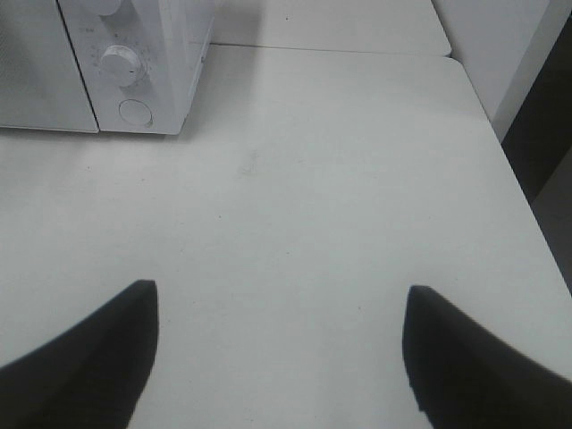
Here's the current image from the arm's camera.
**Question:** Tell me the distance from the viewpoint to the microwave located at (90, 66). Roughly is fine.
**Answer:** 463 mm

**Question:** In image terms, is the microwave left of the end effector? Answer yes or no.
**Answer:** yes

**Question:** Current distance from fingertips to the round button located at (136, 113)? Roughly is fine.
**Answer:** 437 mm

